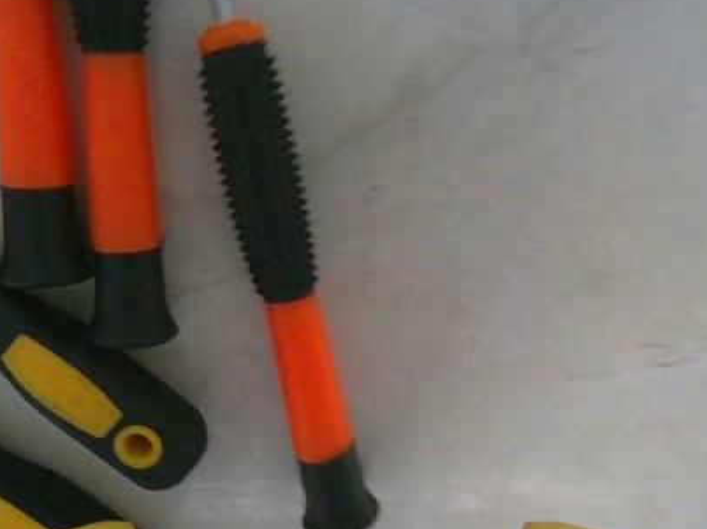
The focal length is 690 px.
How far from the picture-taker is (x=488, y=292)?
0.14 meters

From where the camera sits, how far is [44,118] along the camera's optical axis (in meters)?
0.11

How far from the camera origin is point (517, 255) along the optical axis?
13.4cm

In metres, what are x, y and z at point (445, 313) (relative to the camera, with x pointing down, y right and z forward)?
(0.010, 0.018, 0.136)

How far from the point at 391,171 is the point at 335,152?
1.1 cm

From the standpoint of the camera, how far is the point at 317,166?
126mm

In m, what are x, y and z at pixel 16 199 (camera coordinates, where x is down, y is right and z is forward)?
(-0.011, -0.055, 0.111)

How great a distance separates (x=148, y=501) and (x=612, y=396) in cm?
9.9

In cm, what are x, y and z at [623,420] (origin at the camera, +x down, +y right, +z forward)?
(3.3, 5.7, 14.7)

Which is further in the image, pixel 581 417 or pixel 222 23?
pixel 581 417

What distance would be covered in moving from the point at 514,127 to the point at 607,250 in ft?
0.10

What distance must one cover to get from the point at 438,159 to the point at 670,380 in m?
0.07

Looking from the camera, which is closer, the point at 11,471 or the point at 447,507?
the point at 11,471

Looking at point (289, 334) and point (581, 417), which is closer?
point (289, 334)

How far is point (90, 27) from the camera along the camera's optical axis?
0.11 metres

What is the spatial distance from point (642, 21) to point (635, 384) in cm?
7.1

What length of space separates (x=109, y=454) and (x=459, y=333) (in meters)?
0.07

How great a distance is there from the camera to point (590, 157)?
13.1 centimetres

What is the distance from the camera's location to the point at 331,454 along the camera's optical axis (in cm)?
12.8

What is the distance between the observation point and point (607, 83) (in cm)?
12.8

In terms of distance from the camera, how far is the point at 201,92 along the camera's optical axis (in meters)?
0.12
